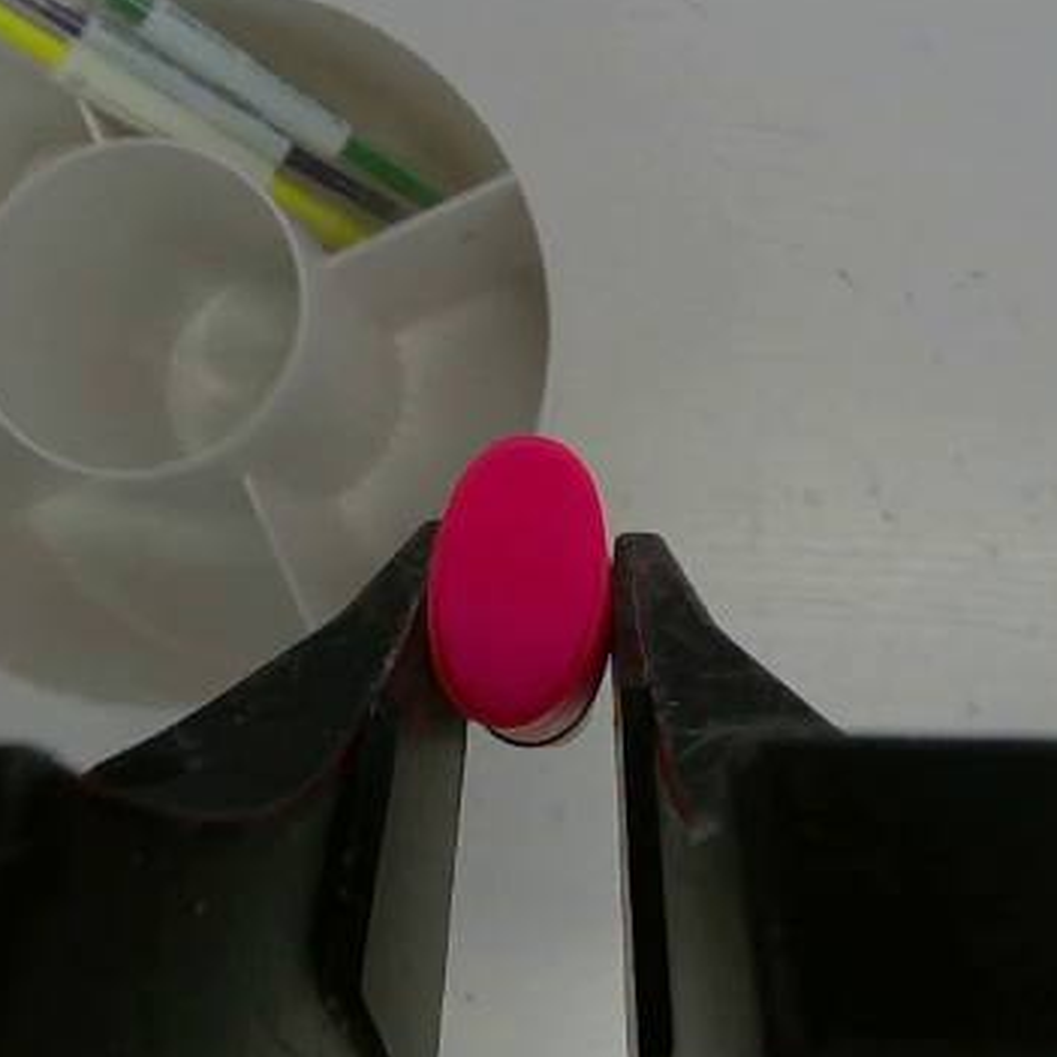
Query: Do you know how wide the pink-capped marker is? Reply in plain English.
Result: About 0.018 metres, judging by the image.
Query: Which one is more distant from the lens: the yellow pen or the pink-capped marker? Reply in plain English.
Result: The yellow pen sits farther back.
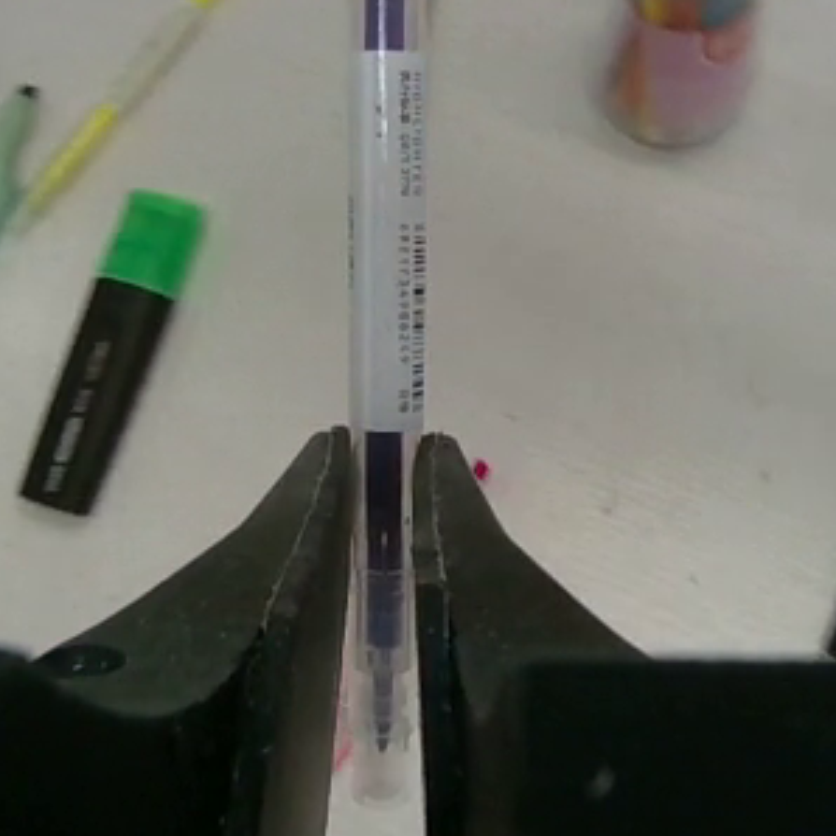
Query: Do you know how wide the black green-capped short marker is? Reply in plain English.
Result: About 0.026 metres, judging by the image.
